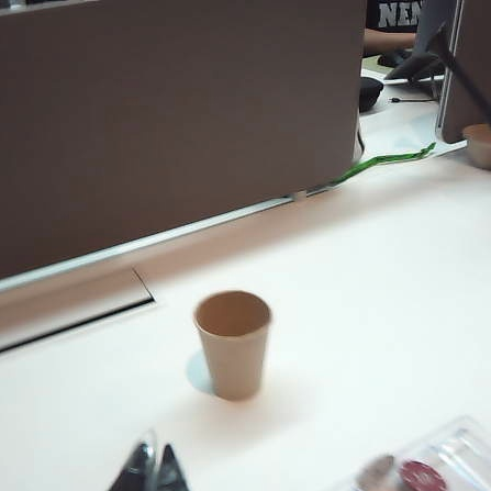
What is the depth value of the red chip at x=417, y=475? (in millimetres) Reply in plain English.

It's roughly 407 mm from the lens.

Give me the width of the tan paper cup at x=232, y=319, please. (in millimetres) Reply in plain English.

Looks like 58 mm.

From where this photo was taken, how far away is the tan paper cup at x=232, y=319? (in millimetres) Reply in plain English.

Close to 505 mm.

In three-dimensional space, how far apart are the red chip at x=417, y=475 and the tan paper cup at x=232, y=319? (in millimetres) Reply in plain English.

Best guess: 209 mm.

